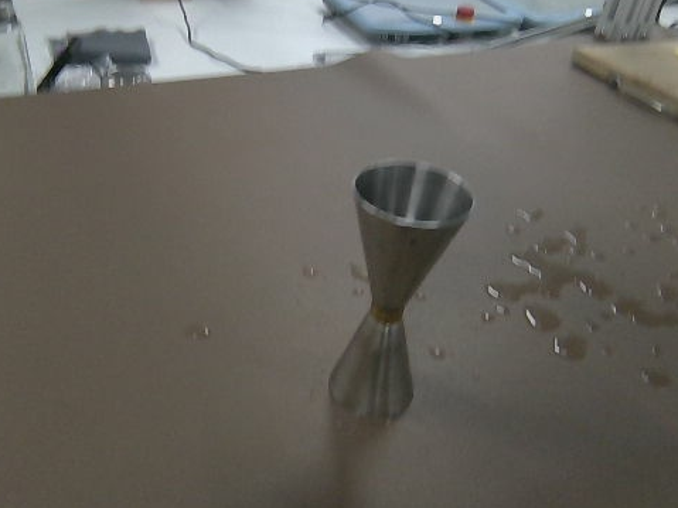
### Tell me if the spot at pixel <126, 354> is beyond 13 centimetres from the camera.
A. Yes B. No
A

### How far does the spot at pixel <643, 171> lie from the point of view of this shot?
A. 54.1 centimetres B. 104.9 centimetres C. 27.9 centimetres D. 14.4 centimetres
A

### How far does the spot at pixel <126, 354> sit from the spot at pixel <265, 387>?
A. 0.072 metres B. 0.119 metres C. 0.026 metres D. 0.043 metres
A

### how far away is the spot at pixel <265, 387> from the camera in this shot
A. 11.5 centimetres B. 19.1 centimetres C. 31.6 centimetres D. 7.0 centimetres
C

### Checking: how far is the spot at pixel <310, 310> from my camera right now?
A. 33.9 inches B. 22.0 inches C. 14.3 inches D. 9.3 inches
C

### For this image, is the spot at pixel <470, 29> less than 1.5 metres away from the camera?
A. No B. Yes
B

